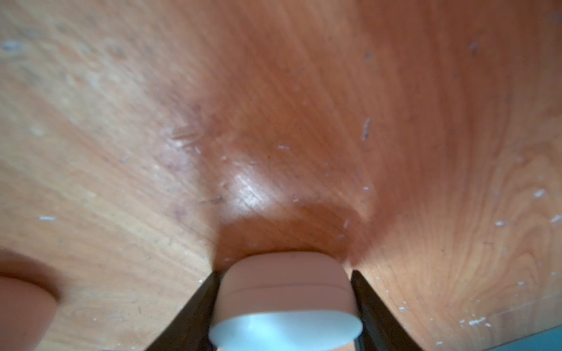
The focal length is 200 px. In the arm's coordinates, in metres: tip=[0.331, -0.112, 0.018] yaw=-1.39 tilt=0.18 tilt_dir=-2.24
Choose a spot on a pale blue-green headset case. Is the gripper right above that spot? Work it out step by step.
Pale blue-green headset case: pixel (285, 291)
Going straight down, the gripper lands at: (284, 281)
Offset right in the image ≈ -0.002 m
Offset up in the image ≈ 0.024 m (measured in the arm's xy plane; from this camera angle, the point appears below the landing spot)
Image right, in the arm's axes = (cos(yaw), sin(yaw)) = (cos(-1.39), sin(-1.39)) = (0.180, -0.984)
Image up, in the arm's axes = (-sin(yaw), cos(yaw)) = (0.984, 0.180)
Move = offset right * image right + offset up * image up = -0.002 * (0.180, -0.984) + 0.024 * (0.984, 0.180) = (0.023, 0.006) m
Target = tip + move = (0.331, -0.112) + (0.023, 0.006) = (0.354, -0.106) m
Distance to move = sqrt(0.023^2 + 0.006^2) = 0.024 m
Lined up (within 0.02 m)? 0.024 >= 0.02, so no
